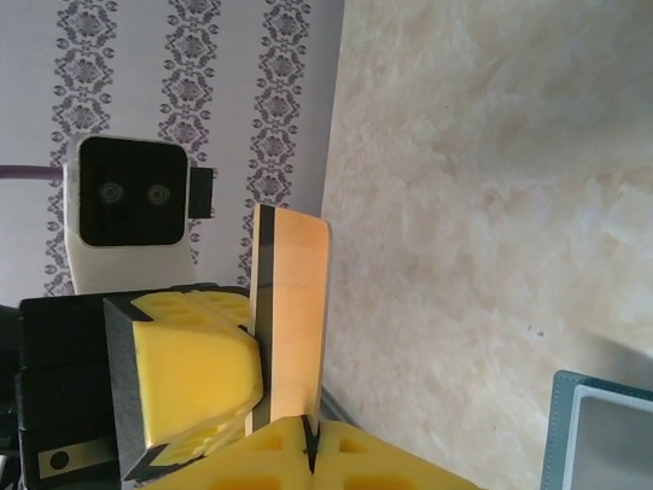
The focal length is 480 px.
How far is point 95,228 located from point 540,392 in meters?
0.276

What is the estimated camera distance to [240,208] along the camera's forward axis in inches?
28.44

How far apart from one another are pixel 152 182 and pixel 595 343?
25.1 cm

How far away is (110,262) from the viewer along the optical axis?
18.1 cm

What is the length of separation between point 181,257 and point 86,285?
0.038 m

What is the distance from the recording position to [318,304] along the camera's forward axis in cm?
9.2

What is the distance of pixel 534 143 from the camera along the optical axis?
0.330 metres

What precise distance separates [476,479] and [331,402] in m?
0.272

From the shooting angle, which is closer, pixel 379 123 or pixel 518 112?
pixel 518 112

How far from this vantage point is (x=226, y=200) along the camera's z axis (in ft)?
2.340

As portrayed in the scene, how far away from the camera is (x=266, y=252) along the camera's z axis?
0.360 ft

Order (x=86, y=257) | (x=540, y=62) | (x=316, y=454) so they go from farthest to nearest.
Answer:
(x=540, y=62) → (x=86, y=257) → (x=316, y=454)

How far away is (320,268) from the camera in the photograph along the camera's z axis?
9.0 cm

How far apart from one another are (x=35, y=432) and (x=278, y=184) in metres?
0.608

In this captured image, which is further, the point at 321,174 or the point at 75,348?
the point at 321,174

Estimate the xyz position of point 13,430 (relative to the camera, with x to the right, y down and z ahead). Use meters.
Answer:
(-0.156, 0.092, 0.226)

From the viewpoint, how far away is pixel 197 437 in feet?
0.420

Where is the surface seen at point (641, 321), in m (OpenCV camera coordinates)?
(0.163, 0.040, 0.248)

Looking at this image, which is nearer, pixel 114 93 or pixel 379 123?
pixel 379 123

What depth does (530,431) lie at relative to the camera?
30.7 centimetres

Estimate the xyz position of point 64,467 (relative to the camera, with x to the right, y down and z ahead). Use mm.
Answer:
(-92, 78, 158)

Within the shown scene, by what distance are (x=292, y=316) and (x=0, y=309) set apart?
0.640 ft

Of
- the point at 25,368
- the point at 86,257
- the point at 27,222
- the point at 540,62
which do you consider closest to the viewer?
the point at 25,368
